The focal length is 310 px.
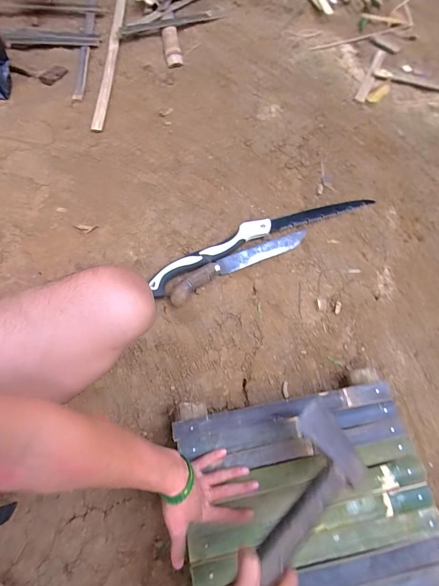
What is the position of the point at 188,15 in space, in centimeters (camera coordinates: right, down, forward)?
(-10.6, -95.2, 104.7)

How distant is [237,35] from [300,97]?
35.2 centimetres

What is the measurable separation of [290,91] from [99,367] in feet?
3.16

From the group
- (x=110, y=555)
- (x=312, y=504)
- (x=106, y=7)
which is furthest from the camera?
(x=106, y=7)

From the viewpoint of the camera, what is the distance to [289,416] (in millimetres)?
556

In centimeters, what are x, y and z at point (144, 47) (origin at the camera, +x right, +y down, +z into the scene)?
(-24.5, -80.3, 99.6)

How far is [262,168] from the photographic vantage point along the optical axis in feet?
2.65

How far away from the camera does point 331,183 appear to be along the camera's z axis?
0.79 metres

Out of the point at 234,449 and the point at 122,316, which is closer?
the point at 122,316

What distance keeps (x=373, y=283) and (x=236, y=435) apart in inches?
18.33

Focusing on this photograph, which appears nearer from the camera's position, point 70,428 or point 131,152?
point 70,428

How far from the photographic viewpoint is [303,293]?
2.295 ft

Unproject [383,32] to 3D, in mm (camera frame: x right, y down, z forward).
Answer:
(563, -898, 1053)

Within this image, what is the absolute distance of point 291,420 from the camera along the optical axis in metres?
0.55

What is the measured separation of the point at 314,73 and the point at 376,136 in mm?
312

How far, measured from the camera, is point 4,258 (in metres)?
0.73

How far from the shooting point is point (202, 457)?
1.684ft

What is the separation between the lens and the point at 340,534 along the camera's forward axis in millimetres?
488

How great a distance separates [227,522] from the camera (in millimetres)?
471

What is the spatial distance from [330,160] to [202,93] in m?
0.44

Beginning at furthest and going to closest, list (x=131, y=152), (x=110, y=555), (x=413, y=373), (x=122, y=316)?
(x=131, y=152) → (x=413, y=373) → (x=110, y=555) → (x=122, y=316)

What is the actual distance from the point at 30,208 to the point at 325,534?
929mm

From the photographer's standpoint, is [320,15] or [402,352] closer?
[402,352]
